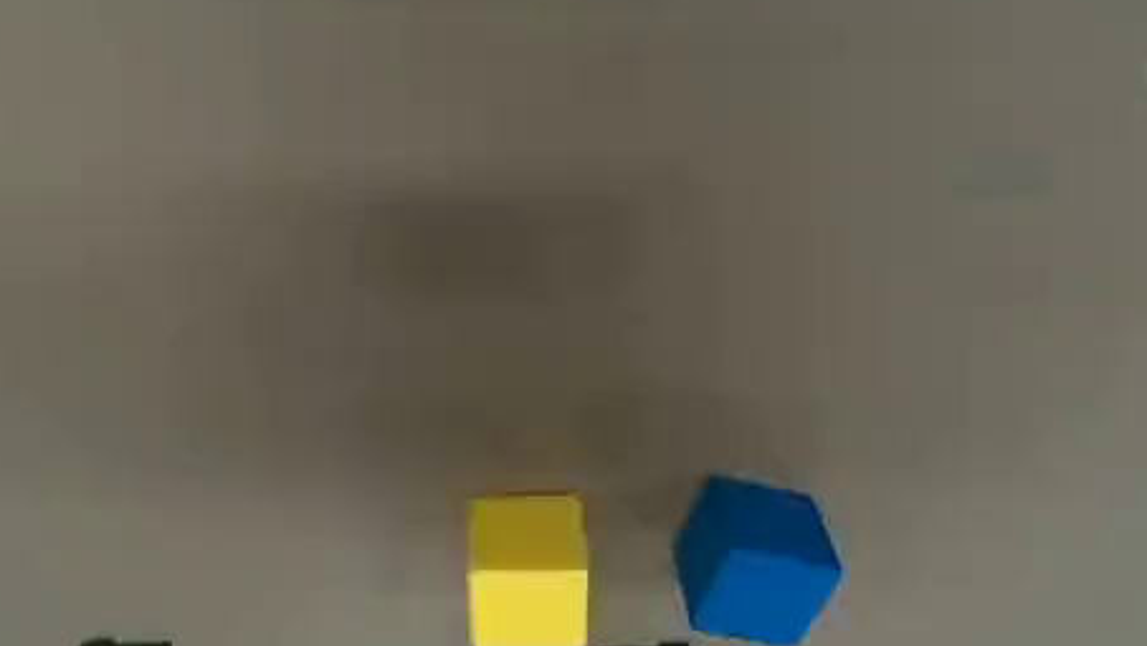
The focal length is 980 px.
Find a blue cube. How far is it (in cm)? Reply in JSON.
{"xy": [758, 563], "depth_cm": 39.0}
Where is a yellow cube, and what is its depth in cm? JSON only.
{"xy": [527, 538], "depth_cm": 41.0}
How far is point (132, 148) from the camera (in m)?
0.35
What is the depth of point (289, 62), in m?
0.33
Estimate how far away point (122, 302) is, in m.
0.39
